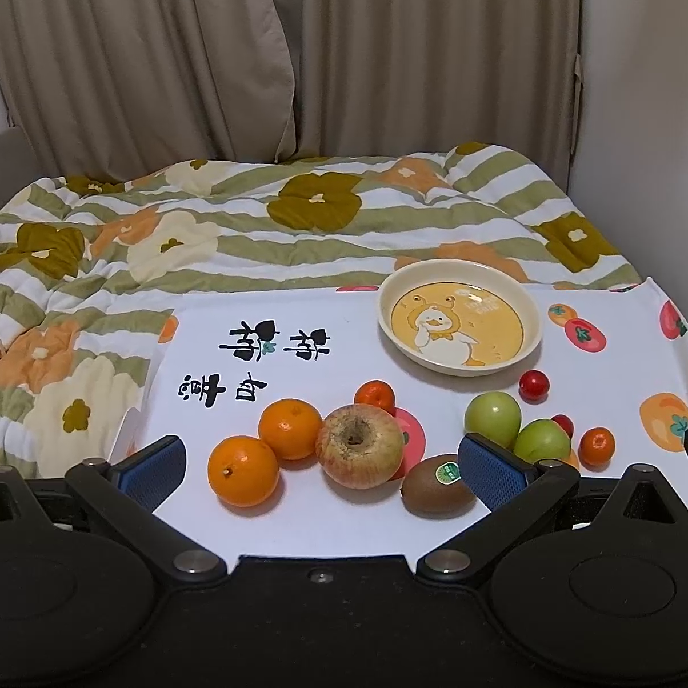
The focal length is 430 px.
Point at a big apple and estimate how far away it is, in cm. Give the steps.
Location: (360, 446)
Edges: (318, 431), (400, 462)
Size in the image = √((400 - 318)² + (462 - 431)²) = 88 px
Actual size ≈ 7.0 cm
Depth = focal length × actual size / size in the image = 430 × 7.0 / 88 = 34.2 cm
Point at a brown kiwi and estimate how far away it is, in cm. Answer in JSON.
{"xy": [437, 488], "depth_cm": 31.3}
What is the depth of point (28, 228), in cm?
103.1
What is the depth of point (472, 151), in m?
1.184
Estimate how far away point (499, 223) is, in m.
0.931
